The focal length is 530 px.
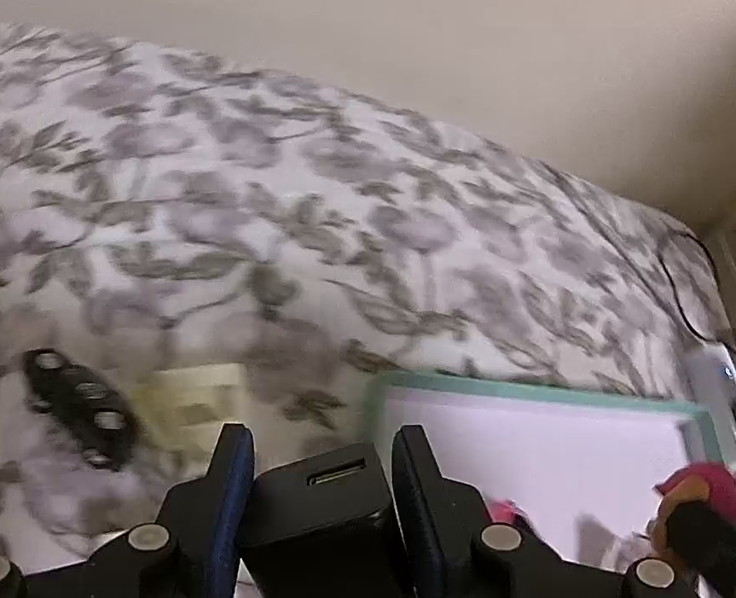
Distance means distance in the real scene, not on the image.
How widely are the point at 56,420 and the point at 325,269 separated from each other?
7.43 inches

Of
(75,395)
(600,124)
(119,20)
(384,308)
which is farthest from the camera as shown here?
(600,124)

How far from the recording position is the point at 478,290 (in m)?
0.373

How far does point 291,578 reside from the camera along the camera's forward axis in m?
0.092

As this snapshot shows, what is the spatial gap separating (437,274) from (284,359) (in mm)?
133

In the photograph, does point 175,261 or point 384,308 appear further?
point 384,308

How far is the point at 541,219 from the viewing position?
1.489 ft

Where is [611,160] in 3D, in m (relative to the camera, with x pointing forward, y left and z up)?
(0.548, -0.285, 0.159)

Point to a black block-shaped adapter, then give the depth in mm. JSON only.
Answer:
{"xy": [333, 583], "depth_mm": 93}

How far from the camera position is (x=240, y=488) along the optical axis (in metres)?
0.098

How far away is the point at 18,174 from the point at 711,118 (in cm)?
69.0

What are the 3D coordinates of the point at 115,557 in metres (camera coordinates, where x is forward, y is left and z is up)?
(0.069, 0.039, -0.041)

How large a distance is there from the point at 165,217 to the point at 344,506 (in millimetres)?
264

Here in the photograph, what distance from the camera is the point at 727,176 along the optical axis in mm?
552

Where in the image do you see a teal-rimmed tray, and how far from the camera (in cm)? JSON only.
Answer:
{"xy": [542, 395], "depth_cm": 30.9}

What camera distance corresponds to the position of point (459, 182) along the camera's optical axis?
0.441m

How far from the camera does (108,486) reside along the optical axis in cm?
21.8

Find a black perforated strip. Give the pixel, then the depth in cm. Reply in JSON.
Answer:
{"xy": [78, 408], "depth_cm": 21.0}

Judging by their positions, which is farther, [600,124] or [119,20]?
[600,124]

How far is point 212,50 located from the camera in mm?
442
